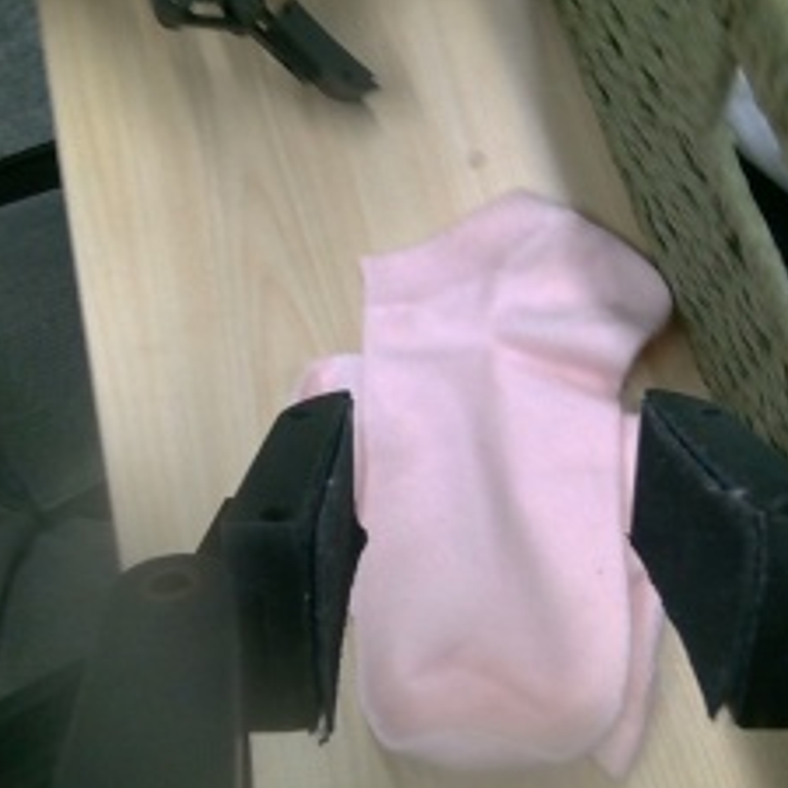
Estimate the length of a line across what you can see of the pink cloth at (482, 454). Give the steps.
True size ~ 16.9 cm
Edges: (475, 765), (488, 208)
Size in the image = sqrt((488 - 475)**2 + (765 - 208)**2) = 557 px
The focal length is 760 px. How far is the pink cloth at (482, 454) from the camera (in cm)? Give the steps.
Distance from the camera = focal length * true size / size in the image = 760 * 16.9 / 557 = 23.1 cm
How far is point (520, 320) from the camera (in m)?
0.24
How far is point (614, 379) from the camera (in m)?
0.23
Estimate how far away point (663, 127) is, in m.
0.19
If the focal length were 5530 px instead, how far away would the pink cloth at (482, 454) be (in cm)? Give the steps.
Distance from the camera = focal length * true size / size in the image = 5530 * 16.9 / 557 = 167.8 cm
